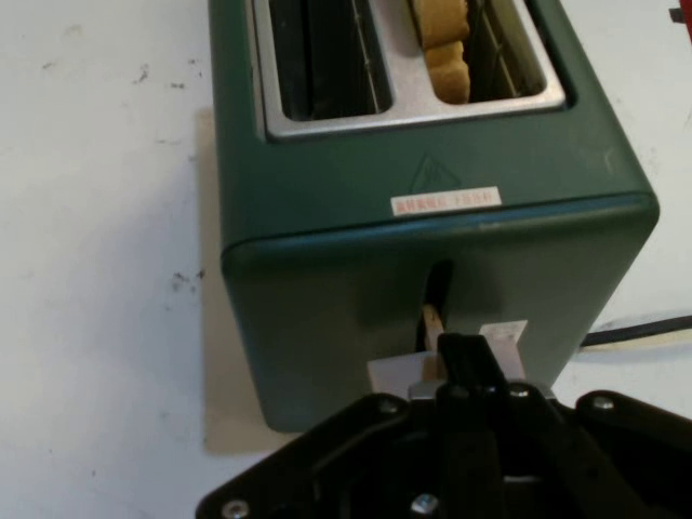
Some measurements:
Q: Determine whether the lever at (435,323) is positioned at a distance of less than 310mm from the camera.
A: yes
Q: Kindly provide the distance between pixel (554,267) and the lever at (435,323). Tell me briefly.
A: A straight line from pixel (554,267) to the lever at (435,323) would be 40mm long.
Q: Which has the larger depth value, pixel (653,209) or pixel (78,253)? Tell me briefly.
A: Given pixel (653,209) and pixel (78,253), the farther one from the lens is pixel (78,253).
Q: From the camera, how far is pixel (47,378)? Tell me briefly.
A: The z-distance from the camera to pixel (47,378) is 340mm.
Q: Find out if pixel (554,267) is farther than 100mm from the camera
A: yes
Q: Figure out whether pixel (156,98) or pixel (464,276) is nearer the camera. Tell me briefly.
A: Of pixel (464,276) and pixel (156,98), the one in front from the camera's view is pixel (464,276).
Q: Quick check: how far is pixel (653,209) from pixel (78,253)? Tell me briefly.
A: Taking depth into account, pixel (653,209) and pixel (78,253) are 309mm apart.
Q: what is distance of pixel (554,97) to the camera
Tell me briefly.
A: Measured from the camera, pixel (554,97) is 204mm away.
